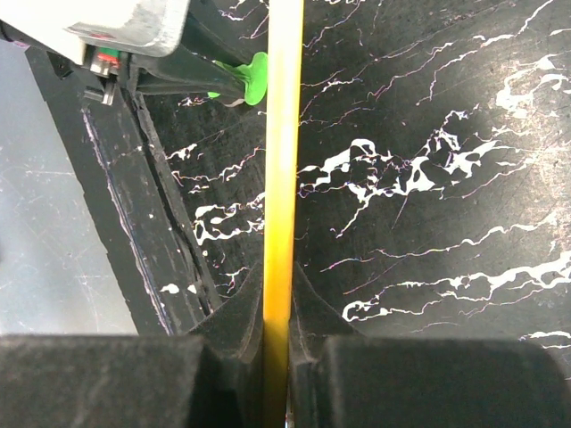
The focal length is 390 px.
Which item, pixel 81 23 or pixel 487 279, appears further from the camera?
pixel 487 279

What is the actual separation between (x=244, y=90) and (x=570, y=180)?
0.234 metres

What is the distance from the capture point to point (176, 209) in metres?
0.430

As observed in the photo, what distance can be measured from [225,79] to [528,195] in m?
0.230

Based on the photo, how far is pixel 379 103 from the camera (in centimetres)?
31.2

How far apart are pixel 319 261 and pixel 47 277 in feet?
1.429

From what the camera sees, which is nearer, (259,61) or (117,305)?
(259,61)

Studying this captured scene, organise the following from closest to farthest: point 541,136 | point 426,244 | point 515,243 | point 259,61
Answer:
point 259,61, point 541,136, point 515,243, point 426,244

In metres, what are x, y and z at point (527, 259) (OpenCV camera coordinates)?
(0.183, 0.034, 0.292)

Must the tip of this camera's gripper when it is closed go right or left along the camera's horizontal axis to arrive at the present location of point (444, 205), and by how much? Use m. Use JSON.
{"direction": "right", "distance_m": 0.136}

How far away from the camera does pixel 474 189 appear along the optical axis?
297 mm

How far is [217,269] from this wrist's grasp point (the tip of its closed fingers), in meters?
0.285

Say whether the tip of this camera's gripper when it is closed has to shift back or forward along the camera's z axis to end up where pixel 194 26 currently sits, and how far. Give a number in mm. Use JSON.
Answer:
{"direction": "forward", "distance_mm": 54}

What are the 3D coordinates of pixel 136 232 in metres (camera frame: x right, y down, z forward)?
(-0.181, 0.022, 0.465)

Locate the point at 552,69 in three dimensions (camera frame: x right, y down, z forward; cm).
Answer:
(17.9, -9.7, 26.0)

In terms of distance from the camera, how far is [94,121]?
17.87 inches

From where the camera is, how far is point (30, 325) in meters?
0.616

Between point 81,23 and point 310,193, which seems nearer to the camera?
point 81,23

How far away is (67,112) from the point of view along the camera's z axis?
46.7 cm

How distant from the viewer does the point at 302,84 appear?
335mm

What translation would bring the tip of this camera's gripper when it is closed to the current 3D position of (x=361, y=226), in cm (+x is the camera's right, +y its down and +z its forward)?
(7.6, -0.8, 19.3)

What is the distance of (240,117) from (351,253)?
0.542 ft

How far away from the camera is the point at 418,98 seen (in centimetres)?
29.9

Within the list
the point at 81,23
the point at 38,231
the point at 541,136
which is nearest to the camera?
the point at 81,23

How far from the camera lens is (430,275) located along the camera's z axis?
326 millimetres

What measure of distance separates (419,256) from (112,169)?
0.355 m

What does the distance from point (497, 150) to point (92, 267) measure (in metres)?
0.489
